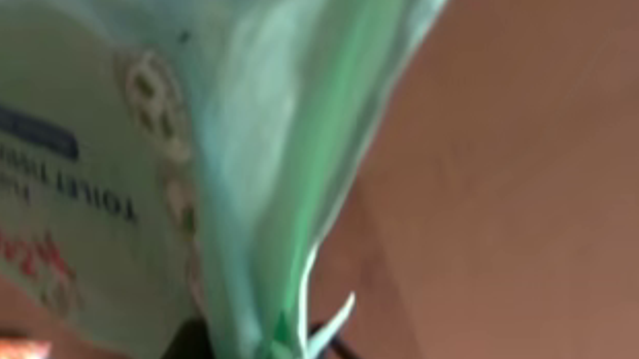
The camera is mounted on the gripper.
estimated 3D distance, the spot at [547, 201] to the spot at [141, 232] - 89.5 cm
farther of the spot at [114, 52] and the spot at [547, 201] - the spot at [547, 201]
farther item, the spot at [141, 232] vs the spot at [456, 316] - the spot at [456, 316]
the spot at [295, 221] compared to the spot at [609, 211], nearer - the spot at [295, 221]
distance from camera to the spot at [227, 287] - 8.6 cm
